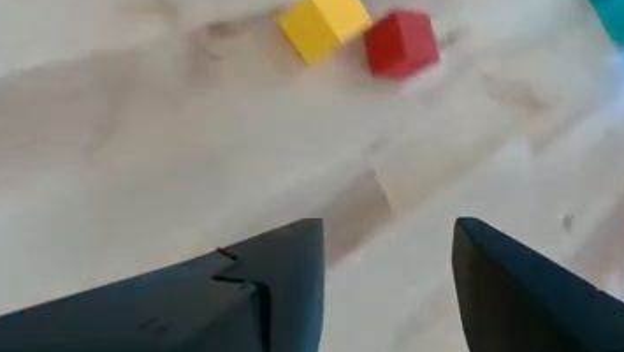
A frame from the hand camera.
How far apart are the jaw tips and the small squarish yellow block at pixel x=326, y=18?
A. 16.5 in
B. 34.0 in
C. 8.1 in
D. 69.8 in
C
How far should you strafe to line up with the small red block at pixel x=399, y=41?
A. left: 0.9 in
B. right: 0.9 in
B
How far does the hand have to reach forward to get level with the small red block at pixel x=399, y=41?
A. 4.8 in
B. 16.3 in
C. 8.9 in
C
